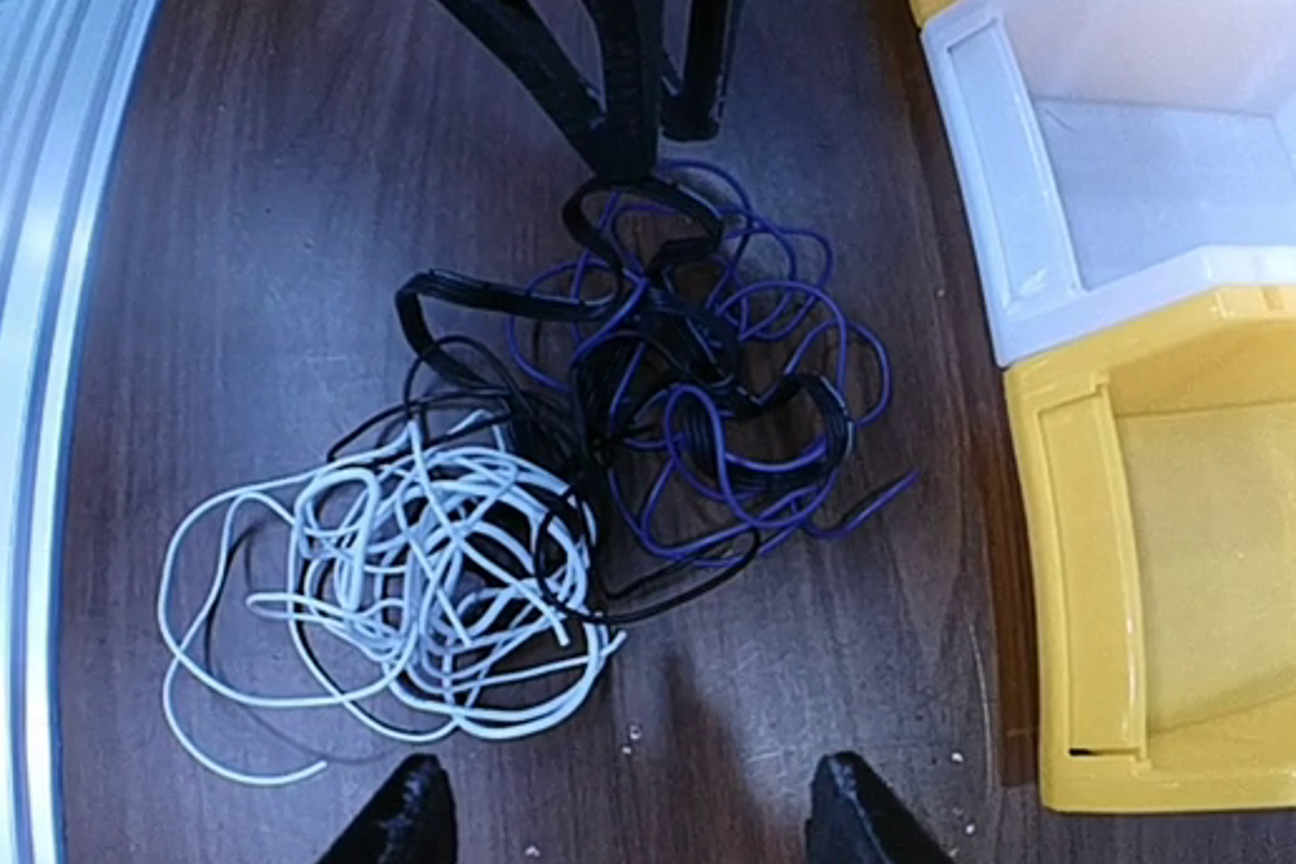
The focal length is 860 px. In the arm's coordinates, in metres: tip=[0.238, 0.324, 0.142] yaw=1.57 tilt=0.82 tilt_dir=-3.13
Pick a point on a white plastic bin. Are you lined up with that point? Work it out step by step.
White plastic bin: pixel (1176, 119)
Going straight down, the gripper lands at: (639, 743)
Error right in the picture ~ 0.215 m
Error up in the picture ~ 0.200 m
Picture right, in the arm's axes = (cos(yaw), sin(yaw)) = (cos(1.57), sin(1.57)) = (0.001, 1.000)
Picture up, in the arm's axes = (-sin(yaw), cos(yaw)) = (-1.000, 0.001)
Move = error right * picture right + error up * picture up = 0.215 * (0.001, 1.000) + 0.200 * (-1.000, 0.001) = (-0.200, 0.215) m
Goal = tip + move = (0.238, 0.324) + (-0.200, 0.215) = (0.038, 0.539) m
Distance to move = sqrt((-0.200)**2 + 0.215**2) = 0.294 m
Lined up (within 0.02 m)? 0.294 >= 0.02, so no
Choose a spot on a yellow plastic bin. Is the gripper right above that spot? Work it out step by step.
Yellow plastic bin: pixel (1216, 445)
Going straight down, the gripper lands at: (639, 743)
Error right in the picture ~ 0.190 m
Error up in the picture ~ 0.072 m
Picture right, in the arm's axes = (cos(yaw), sin(yaw)) = (cos(1.57), sin(1.57)) = (0.001, 1.000)
Picture up, in the arm's axes = (-sin(yaw), cos(yaw)) = (-1.000, 0.001)
Move = error right * picture right + error up * picture up = 0.190 * (0.001, 1.000) + 0.072 * (-1.000, 0.001) = (-0.072, 0.190) m
Goal = tip + move = (0.238, 0.324) + (-0.072, 0.190) = (0.166, 0.514) m
Distance to move = sqrt((-0.072)**2 + 0.190**2) = 0.203 m
Lined up (within 0.02 m)? 0.203 >= 0.02, so no
